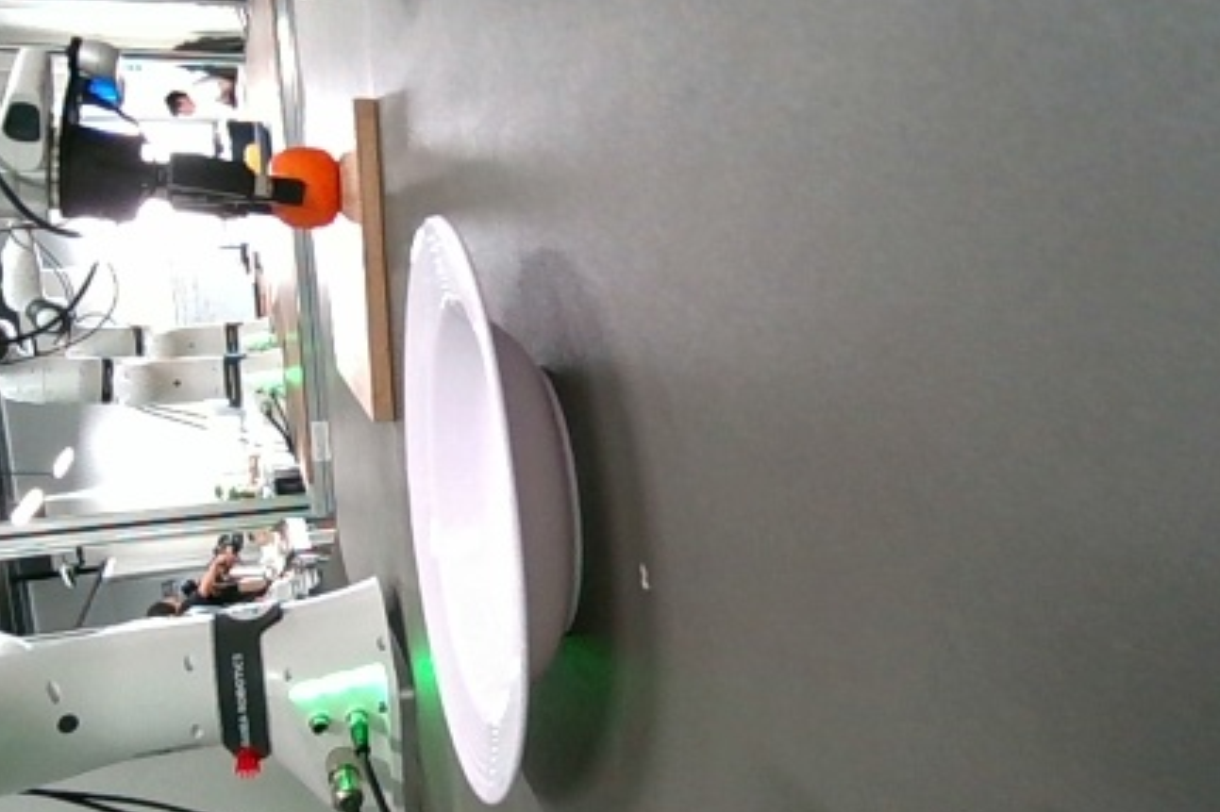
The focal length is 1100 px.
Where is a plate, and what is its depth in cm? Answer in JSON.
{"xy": [471, 510], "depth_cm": 47.2}
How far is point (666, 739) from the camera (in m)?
0.314
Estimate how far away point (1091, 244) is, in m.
0.144
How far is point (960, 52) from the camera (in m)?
0.165
